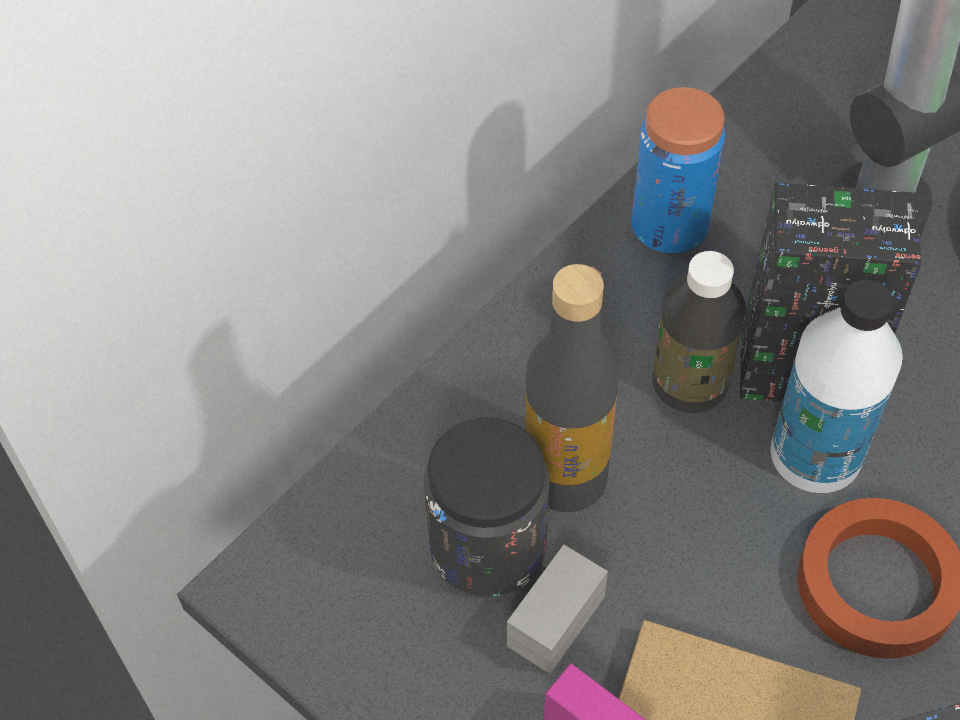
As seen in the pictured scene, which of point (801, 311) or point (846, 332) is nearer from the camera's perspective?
point (846, 332)

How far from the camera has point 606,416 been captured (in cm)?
97.1

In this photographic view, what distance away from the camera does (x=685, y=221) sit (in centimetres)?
114.8

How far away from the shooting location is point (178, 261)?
1066 mm

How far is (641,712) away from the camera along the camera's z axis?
95.7 cm

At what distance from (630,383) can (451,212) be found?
311mm

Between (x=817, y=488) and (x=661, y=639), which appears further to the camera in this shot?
(x=817, y=488)

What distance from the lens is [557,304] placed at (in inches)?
34.95

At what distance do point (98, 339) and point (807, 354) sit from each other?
1.591ft

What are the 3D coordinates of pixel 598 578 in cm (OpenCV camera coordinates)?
(7.8, 14.5, 98.7)

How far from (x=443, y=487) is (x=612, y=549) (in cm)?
16.2

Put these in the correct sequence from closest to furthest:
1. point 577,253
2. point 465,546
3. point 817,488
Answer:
point 465,546, point 817,488, point 577,253

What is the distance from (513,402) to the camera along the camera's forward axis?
1.112 metres

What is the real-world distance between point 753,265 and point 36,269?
1.801ft

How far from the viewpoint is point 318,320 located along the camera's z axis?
1274 millimetres

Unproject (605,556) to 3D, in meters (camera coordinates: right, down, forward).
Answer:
(0.087, 0.137, 1.041)

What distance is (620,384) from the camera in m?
1.120
